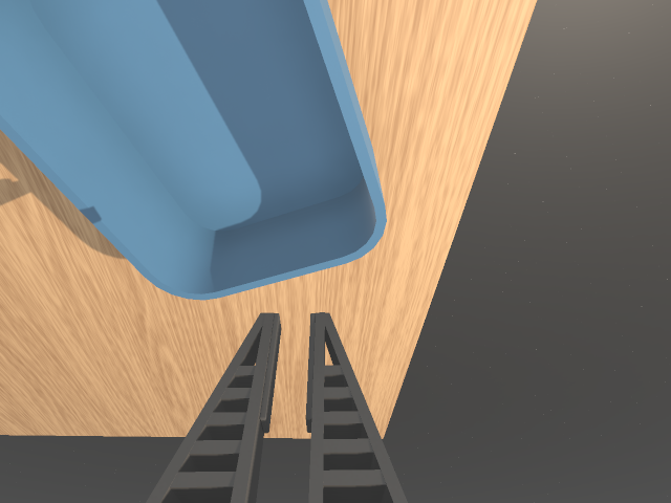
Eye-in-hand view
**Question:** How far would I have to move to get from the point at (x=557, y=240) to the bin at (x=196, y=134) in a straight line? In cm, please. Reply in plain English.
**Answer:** The distance from the point at (x=557, y=240) to the bin at (x=196, y=134) is 141.6cm.

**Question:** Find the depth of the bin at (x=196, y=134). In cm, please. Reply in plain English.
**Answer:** From where the picture was taken, the bin at (x=196, y=134) is about 25.7cm away.

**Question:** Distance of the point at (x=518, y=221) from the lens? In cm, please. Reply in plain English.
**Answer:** The estimated depth of the point at (x=518, y=221) from the camera is 129.0cm.

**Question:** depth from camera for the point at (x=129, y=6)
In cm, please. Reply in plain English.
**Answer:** The point at (x=129, y=6) sits 20.8cm from the camera.

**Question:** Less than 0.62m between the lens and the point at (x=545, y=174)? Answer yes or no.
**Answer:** No.

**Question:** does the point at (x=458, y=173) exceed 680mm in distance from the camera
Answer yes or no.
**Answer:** No.

